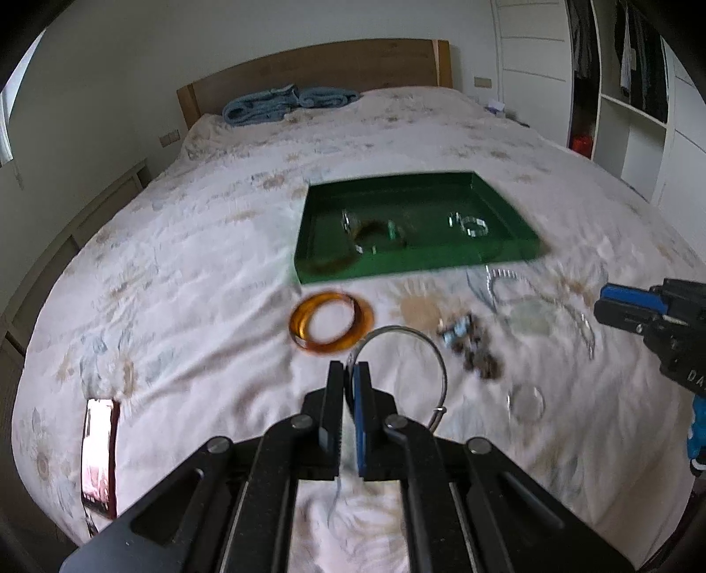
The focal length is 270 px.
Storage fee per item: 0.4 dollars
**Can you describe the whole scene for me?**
This is a bedroom with a large bed covered in a pale floral sheet, with a wooden headboard and folded blue cloth at the far end. A green tray with some jewellery in it sits on the bed, with more bangles and chains lying in front of it and a phone-like object at the left edge. An open white wardrobe with hanging clothes is on the right, and part of another gripper reaches in from that side.

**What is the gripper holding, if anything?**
A thin silver-coloured bangle

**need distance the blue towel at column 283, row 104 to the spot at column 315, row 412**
Around 60.8 inches.

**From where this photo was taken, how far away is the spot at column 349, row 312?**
Around 10.7 inches.

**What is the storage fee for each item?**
0.4 dollars

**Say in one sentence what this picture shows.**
A black gripper holds a bangle above a bed where jewellery and a green tray are laid out.

